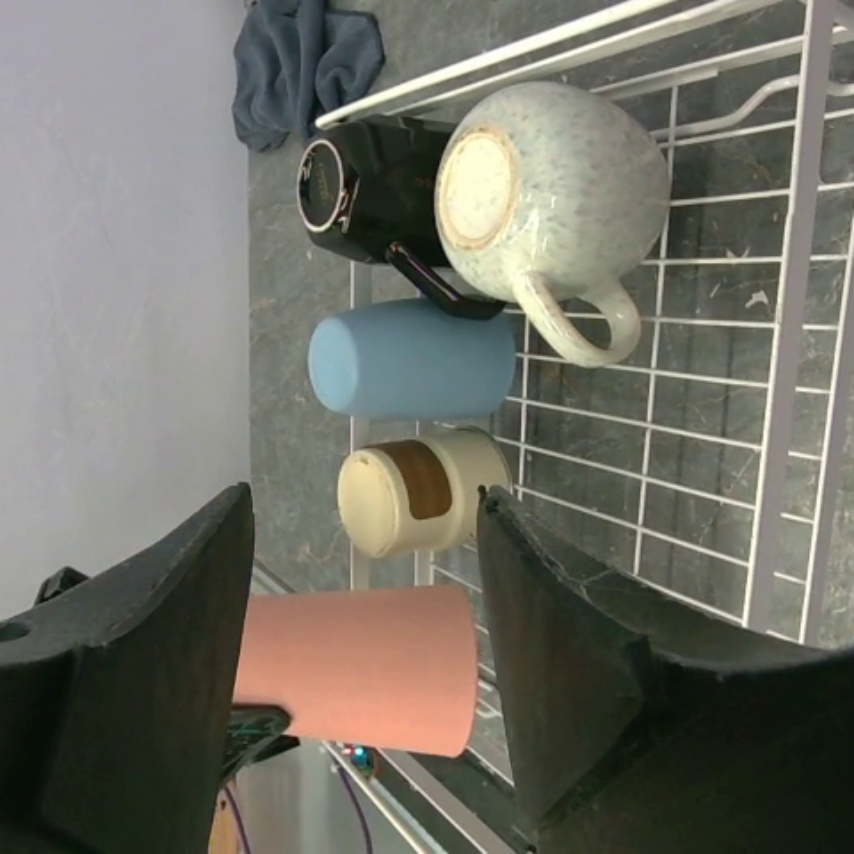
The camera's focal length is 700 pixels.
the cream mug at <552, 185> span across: 4 inches.
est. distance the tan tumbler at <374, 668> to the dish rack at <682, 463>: 8 inches.
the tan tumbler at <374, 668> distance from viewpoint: 13 inches.
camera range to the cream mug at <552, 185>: 11 inches.
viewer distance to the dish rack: 15 inches.
